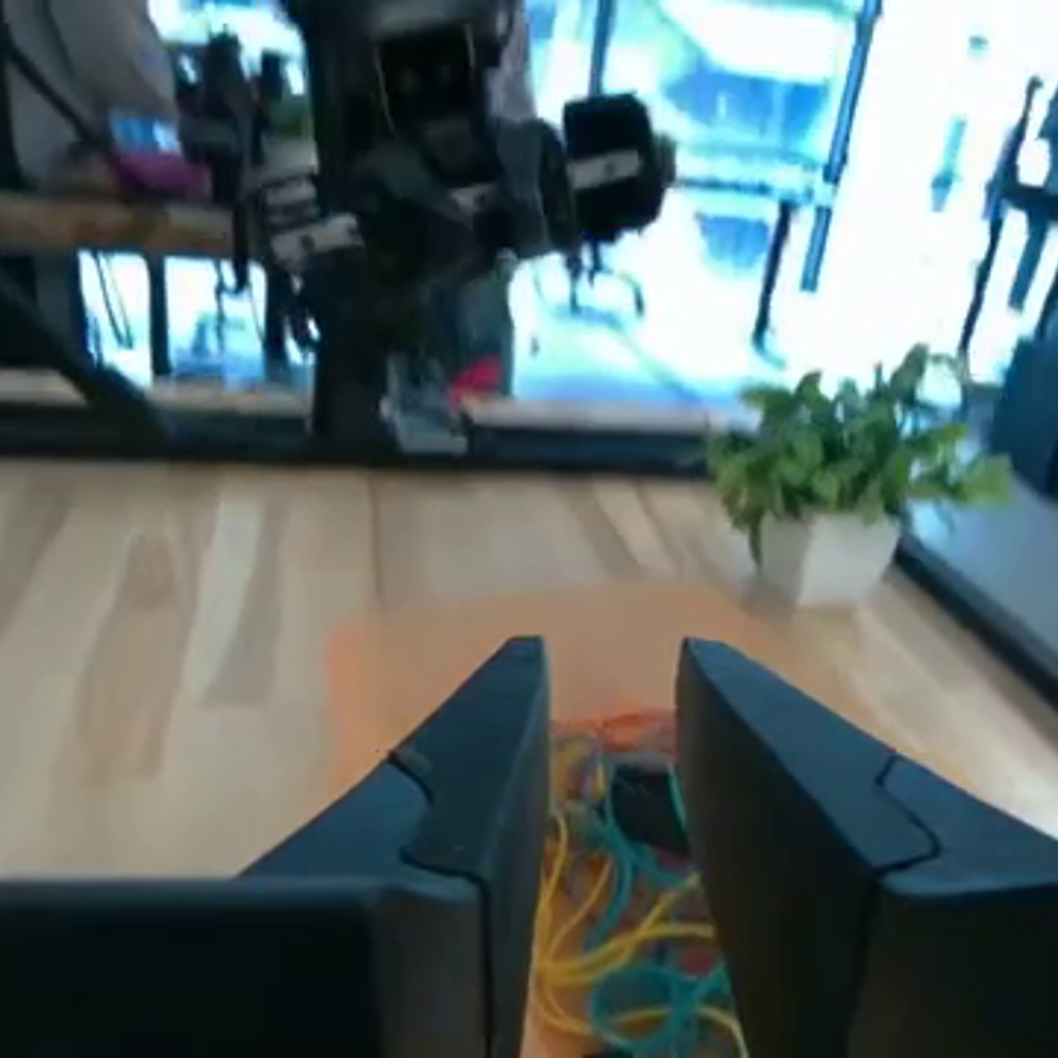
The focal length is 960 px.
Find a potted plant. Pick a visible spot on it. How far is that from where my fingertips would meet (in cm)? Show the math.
Where the fingertips would meet: at (634, 691), depth ≈ 10.9 cm
Potted plant: at (847, 454), depth ≈ 52.7 cm
Forward = object depth − fingertip depth = 52.7 − 10.9 = 41.8 cm
Right of the fingertips ≈ 15.8 cm
Down from the fingertips ≈ -5.9 cm
Total distance = √(forward² + right² + down²) = √(41.8² + 15.8² + (-5.9)²) = 45.1 cm
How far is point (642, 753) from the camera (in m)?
0.418
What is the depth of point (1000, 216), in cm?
373.9
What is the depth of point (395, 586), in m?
0.553
